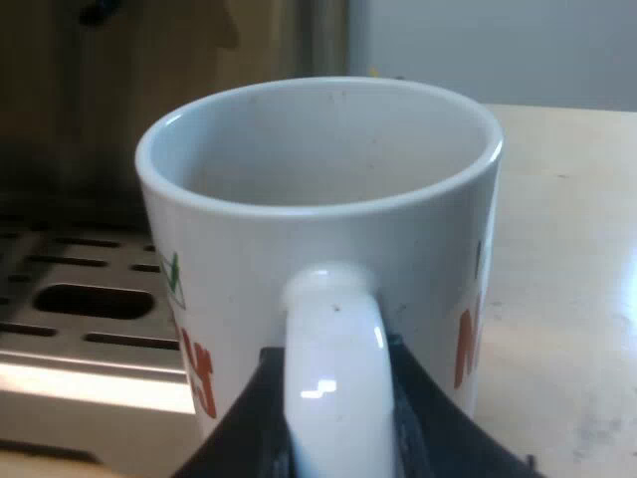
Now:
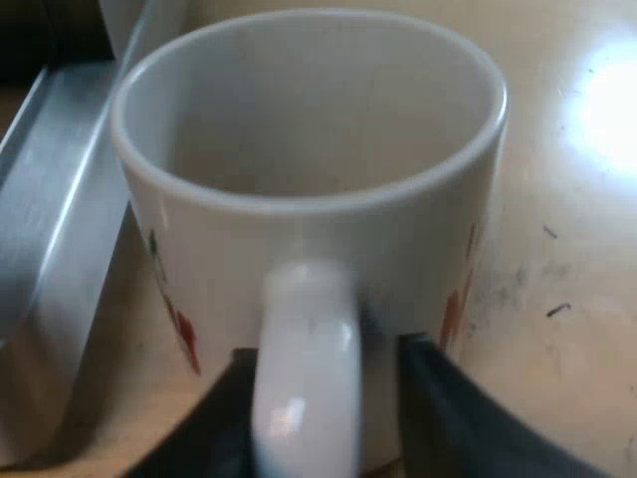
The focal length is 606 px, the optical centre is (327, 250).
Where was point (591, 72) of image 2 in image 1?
out of view
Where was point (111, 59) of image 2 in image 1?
hidden
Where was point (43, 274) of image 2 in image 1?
hidden
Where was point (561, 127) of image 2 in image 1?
out of view
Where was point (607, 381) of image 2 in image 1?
out of view
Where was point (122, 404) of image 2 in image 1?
out of view
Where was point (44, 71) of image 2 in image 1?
hidden
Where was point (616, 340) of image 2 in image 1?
out of view
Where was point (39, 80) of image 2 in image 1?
hidden
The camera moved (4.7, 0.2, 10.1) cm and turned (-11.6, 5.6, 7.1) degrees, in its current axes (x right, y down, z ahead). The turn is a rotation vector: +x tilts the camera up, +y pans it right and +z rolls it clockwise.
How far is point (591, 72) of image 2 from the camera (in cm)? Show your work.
In image 1: out of view, so can't triangulate
Depth ≈ 31.5 cm
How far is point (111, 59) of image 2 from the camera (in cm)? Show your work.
In image 1: hidden, so can't triangulate
Depth ≈ 22.5 cm
